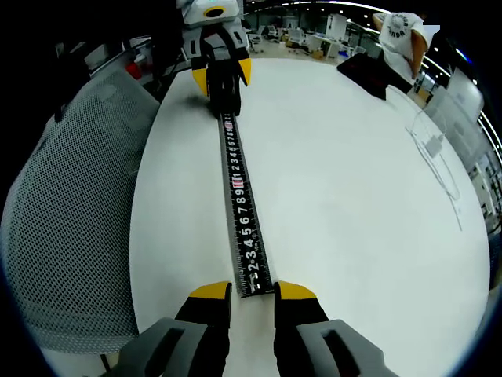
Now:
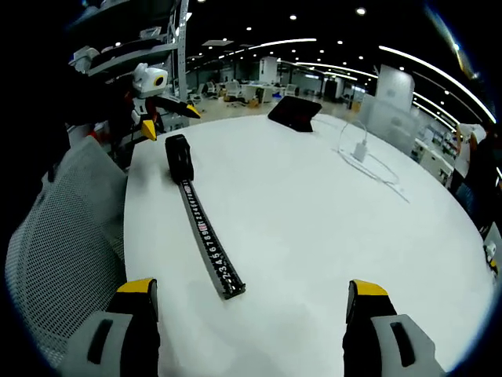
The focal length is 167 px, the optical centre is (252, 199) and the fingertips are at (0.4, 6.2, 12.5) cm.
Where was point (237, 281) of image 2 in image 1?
[266, 279]
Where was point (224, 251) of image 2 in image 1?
[259, 228]
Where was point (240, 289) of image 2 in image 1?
[266, 291]
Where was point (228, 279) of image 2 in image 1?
[255, 272]
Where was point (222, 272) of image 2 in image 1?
[249, 260]
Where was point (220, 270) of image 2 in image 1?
[247, 256]
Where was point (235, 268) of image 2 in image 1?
[268, 257]
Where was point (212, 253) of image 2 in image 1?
[242, 226]
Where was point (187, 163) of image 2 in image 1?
[232, 92]
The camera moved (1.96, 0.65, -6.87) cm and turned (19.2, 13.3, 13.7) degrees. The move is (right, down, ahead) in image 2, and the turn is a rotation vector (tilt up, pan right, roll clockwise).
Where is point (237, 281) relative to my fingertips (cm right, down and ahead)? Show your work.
Same point in image 1: (266, 279)
Lens distortion: small
With the camera's turn undone = (266, 279) rotated by (-19.2, -13.3, -13.7) degrees = (257, 361)
Shift in y = 361 - 281 = 80 px
Pixels from centre = 361 - 199 = 162 px
Depth = (focal length * move down - pixels from centre * move ahead) / shift = (167 * 0.65 - 162 * (-6.87)) / 80 = (108.55 - (-1112.94)) / 80 = 1221.49 / 80 = 15.3 cm
Right of the camera: about -1.5 cm
Down from the camera: about 8.2 cm
Offset = (right, down, depth) - fingertips = (-1.5, 8.2, 15.3) - (0.4, 6.2, 12.5) = (-1.9, 2.0, 2.8) cm
Between the fingers? no
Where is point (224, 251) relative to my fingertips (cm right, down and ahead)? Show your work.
Same point in image 1: (259, 228)
Lens distortion: small
With the camera's turn undone = (259, 228) rotated by (-19.2, -13.3, -13.7) degrees = (233, 294)
Shift in y = 294 - 251 = 43 px
Pixels from centre = 294 - 199 = 95 px
Depth = (focal length * move down - pixels from centre * move ahead) / shift = (167 * 0.65 - 95 * (-6.87)) / 43 = (108.55 - (-652.65)) / 43 = 761.2 / 43 = 17.7 cm
Right of the camera: about -3.1 cm
Down from the camera: about 5.8 cm
Offset = (right, down, depth) - fingertips = (-3.1, 5.8, 17.7) - (0.4, 6.2, 12.5) = (-3.5, -0.4, 5.2) cm
Between the fingers? no
